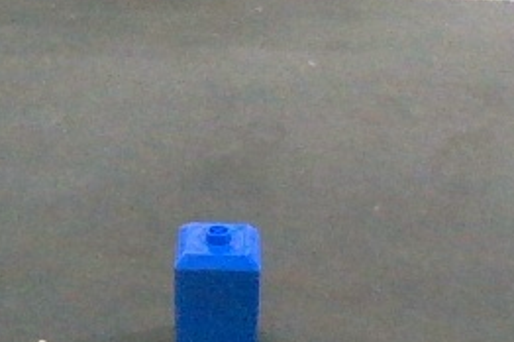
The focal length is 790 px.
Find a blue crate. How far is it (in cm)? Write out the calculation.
Pixel: (216, 254)
Opposite edges: (175, 296), (259, 296)
Apparent size = 259 − 175 = 84 px
Physical size ≈ 4.5 cm
Distance = focal length × physical size / apparent size = 790 × 4.5 / 84 = 42.3 cm
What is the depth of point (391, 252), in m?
0.590
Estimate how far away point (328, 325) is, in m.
0.499
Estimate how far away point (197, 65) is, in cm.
97.9
